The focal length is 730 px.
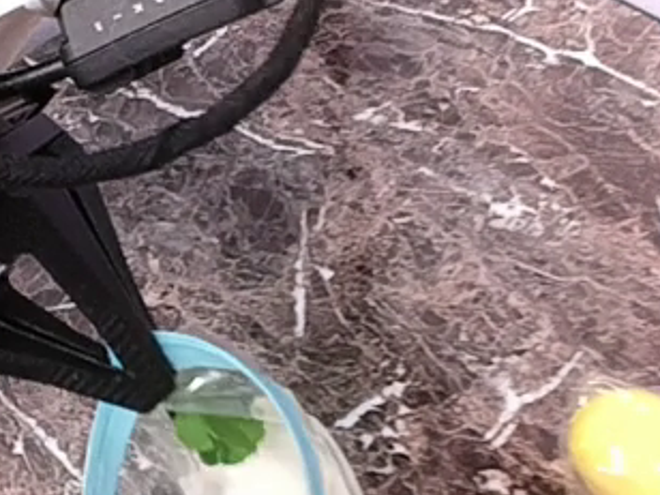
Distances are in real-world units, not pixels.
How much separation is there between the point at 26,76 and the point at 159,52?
0.131 ft

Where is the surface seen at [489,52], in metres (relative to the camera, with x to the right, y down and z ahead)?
(0.114, -0.139, 0.504)

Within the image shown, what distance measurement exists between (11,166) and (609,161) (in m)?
0.37

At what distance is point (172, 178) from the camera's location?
1.483ft

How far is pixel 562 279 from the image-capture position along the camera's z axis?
1.257 ft

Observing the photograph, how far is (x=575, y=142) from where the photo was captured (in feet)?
1.46

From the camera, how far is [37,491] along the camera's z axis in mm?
330

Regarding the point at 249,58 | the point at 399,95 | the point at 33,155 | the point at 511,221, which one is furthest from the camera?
the point at 249,58

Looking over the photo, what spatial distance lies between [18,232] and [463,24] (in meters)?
0.43

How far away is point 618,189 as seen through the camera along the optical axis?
1.373ft

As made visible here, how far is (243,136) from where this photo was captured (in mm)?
471

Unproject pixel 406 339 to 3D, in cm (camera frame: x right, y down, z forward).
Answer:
(3.9, 4.6, 36.8)

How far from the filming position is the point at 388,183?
0.43 meters

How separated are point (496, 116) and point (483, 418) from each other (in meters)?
0.21

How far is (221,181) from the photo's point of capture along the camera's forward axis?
17.58 inches

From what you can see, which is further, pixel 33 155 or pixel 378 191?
pixel 378 191

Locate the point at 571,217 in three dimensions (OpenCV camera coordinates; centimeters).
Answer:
(13.8, -2.0, 40.9)

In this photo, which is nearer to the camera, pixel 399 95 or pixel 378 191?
pixel 378 191

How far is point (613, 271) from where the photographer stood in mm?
384

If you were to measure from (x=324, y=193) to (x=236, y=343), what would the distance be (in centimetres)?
10.9

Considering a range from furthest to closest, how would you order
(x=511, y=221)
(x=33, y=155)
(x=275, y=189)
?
(x=275, y=189) > (x=511, y=221) > (x=33, y=155)

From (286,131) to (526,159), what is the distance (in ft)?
0.50

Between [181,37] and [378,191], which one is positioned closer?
[181,37]
